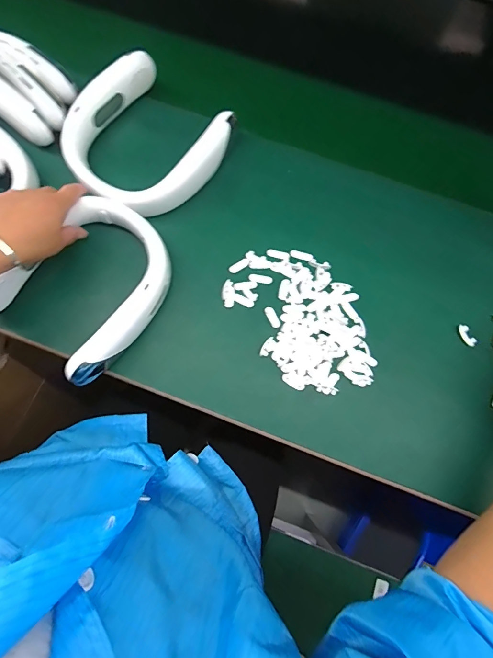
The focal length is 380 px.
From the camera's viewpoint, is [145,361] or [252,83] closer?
[145,361]

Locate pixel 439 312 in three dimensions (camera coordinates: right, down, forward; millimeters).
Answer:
(250, -21, 489)

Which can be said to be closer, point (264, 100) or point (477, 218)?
point (477, 218)

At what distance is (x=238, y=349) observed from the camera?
1.542 feet

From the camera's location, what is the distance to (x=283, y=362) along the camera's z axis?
18.22 inches

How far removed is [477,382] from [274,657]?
0.391m

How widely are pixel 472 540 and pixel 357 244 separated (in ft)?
1.189

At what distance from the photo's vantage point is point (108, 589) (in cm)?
24.0

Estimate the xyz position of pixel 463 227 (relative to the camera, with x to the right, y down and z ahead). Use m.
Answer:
(0.298, -0.140, 0.518)

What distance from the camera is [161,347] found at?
470 millimetres

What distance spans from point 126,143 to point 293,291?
0.365 meters

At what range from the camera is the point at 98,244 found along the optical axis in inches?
19.76

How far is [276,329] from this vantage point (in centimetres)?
47.4

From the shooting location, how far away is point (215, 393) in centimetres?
46.4

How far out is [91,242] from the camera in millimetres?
499

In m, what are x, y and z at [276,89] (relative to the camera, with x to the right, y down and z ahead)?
(0.048, -0.377, 0.596)

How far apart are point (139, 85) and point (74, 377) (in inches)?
16.49

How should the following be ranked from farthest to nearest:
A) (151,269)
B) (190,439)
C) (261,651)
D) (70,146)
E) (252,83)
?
1. (190,439)
2. (252,83)
3. (70,146)
4. (151,269)
5. (261,651)

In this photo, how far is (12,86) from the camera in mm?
487

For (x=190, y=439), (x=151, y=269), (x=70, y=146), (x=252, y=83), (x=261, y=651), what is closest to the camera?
(x=261, y=651)

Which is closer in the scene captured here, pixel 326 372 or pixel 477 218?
pixel 326 372

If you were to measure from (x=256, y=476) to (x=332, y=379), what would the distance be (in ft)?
0.950

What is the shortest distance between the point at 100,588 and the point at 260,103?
0.650 meters
